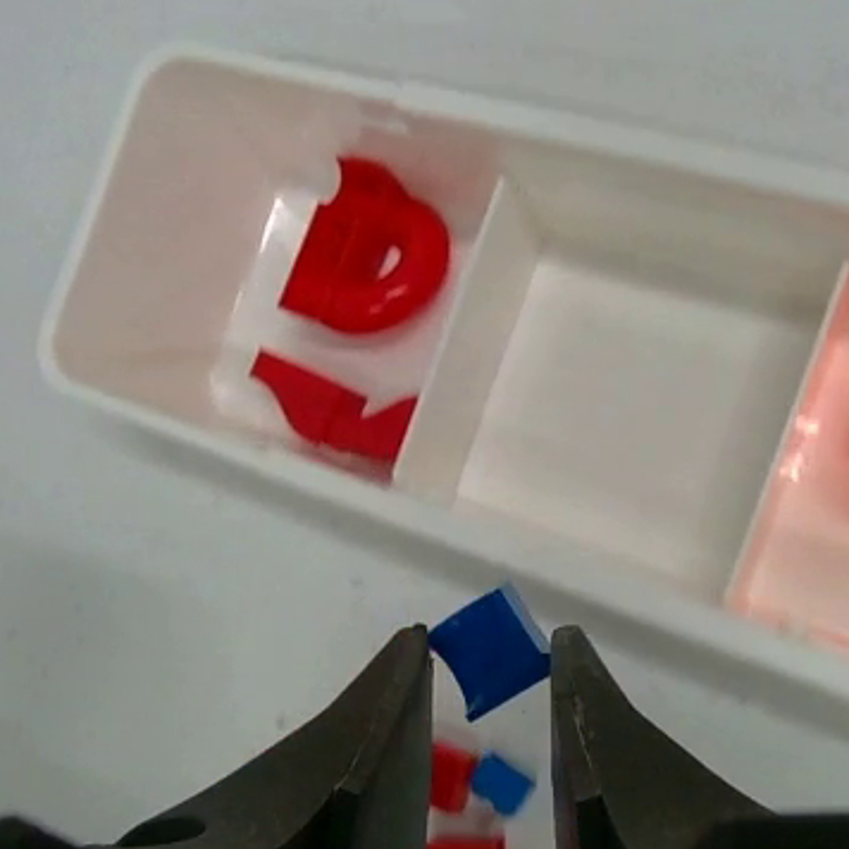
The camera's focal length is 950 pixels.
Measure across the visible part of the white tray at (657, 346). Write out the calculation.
True span ≈ 10.0 cm
Edges: (620, 616), (742, 150)
Span in the image = √((742 − 620)² + (616 − 150)²) = 482 px
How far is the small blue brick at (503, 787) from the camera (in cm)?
25.3
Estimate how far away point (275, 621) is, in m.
0.289
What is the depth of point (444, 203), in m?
0.275
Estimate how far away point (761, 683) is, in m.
0.243
